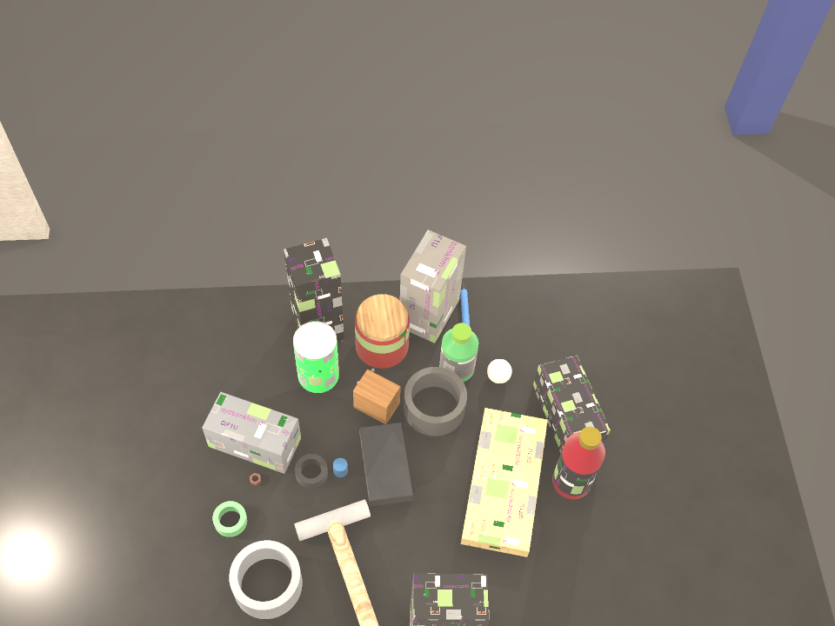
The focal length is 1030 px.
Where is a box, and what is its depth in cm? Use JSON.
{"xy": [385, 464], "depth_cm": 156.7}
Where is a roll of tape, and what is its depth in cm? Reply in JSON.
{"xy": [254, 556], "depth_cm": 148.6}
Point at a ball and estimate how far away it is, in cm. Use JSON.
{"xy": [499, 371], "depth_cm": 164.2}
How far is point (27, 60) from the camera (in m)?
3.249
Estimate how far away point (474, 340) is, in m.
1.606
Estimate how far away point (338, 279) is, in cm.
154.2
